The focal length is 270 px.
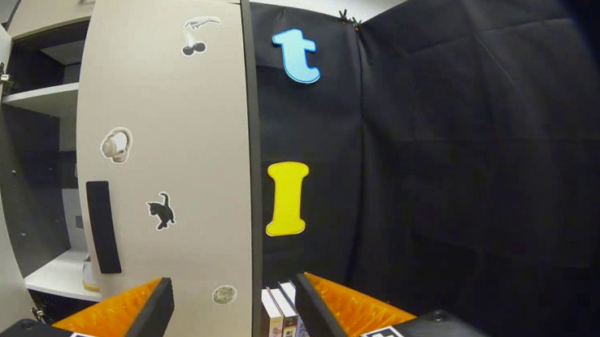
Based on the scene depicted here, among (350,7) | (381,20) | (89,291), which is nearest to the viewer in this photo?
(89,291)

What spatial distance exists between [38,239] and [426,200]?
3.913 ft

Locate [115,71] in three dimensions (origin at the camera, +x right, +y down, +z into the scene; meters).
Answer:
(-0.256, -0.165, 0.279)

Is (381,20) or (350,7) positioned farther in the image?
(350,7)

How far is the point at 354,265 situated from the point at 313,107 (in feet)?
2.706

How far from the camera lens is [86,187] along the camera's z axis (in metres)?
0.265

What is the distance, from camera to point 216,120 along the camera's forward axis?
1.198 ft

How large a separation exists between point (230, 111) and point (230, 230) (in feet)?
0.684

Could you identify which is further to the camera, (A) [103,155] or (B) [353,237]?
(B) [353,237]

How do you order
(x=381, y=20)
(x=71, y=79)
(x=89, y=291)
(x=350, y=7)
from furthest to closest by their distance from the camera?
1. (x=350, y=7)
2. (x=381, y=20)
3. (x=71, y=79)
4. (x=89, y=291)

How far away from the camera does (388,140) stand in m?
1.050

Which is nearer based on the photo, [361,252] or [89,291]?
[89,291]

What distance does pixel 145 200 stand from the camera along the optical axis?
12.52 inches

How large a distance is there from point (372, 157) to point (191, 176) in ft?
2.997

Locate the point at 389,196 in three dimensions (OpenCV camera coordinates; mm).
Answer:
(378, 128, 1043)

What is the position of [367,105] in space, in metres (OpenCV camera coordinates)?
(0.323, -0.317, 1.135)

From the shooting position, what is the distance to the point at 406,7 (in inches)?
33.52

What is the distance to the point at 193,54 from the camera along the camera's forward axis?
340 millimetres

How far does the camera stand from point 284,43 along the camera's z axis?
0.948 metres

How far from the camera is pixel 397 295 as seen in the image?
0.914 metres

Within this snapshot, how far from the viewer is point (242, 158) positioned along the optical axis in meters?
0.385

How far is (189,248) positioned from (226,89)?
28.7cm

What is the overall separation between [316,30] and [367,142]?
620mm
